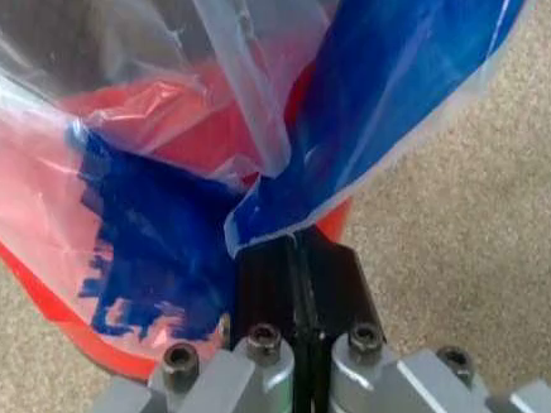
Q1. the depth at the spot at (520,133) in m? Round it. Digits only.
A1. 0.31

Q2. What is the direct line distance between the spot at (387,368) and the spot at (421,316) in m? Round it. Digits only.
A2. 0.20

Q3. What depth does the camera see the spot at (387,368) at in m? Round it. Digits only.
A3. 0.08

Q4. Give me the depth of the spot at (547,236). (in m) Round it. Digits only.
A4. 0.28

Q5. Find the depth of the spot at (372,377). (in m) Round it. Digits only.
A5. 0.09

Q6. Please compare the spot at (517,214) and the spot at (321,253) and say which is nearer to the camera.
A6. spot at (321,253)

